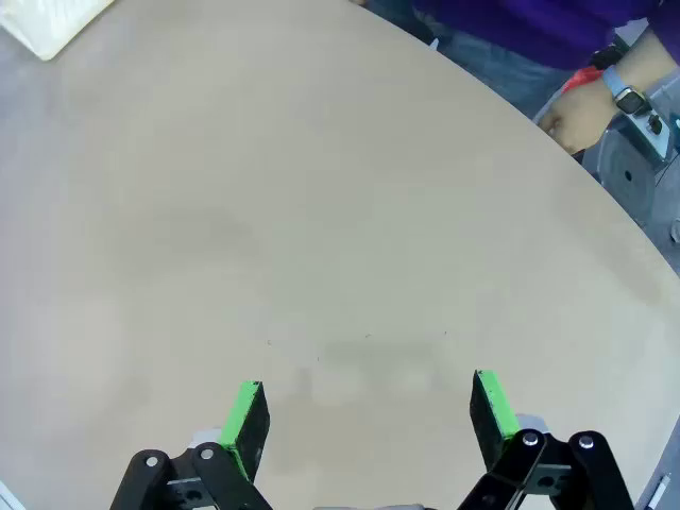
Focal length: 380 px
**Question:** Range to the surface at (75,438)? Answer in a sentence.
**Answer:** The surface at (75,438) lies at roughly 23.9 centimetres from the camera.

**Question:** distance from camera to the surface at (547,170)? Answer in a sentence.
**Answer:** Along the camera's viewing axis, the surface at (547,170) is 32.1 centimetres out.

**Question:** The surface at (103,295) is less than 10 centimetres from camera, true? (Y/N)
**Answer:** N.

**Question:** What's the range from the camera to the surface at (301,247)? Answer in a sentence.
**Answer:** The range from the camera to the surface at (301,247) is 28.6 centimetres.

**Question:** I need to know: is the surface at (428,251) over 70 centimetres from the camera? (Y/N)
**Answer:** N.

